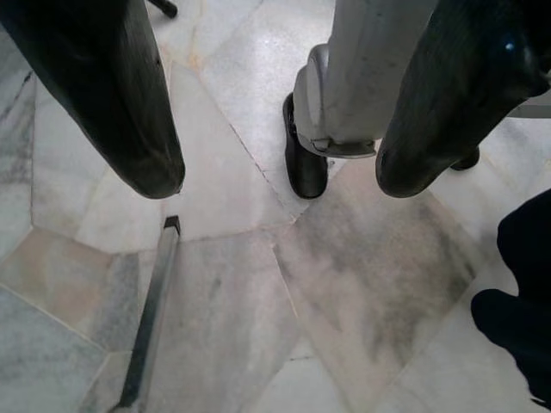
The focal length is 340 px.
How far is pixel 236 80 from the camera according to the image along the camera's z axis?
0.64m

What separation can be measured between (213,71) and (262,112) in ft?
0.39

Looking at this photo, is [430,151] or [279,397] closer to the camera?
[430,151]

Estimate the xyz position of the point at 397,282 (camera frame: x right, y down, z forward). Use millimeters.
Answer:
(213, 125, 608)

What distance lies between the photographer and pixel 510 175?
2.056 ft

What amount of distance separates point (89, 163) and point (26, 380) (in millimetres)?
380

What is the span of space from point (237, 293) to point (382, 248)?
0.875 feet

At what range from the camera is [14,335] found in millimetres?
586

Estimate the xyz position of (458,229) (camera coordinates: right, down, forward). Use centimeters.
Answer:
(32.5, 3.2, 61.7)

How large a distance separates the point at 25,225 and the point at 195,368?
1.273 ft

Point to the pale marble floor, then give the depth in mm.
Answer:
(225, 327), 595 mm

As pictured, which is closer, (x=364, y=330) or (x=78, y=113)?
(x=78, y=113)

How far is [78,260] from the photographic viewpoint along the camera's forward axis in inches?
23.76

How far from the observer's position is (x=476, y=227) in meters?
0.62

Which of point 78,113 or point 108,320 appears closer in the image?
point 78,113

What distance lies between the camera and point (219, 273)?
1.984ft

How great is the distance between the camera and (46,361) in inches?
22.91

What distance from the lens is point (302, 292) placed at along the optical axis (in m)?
0.60
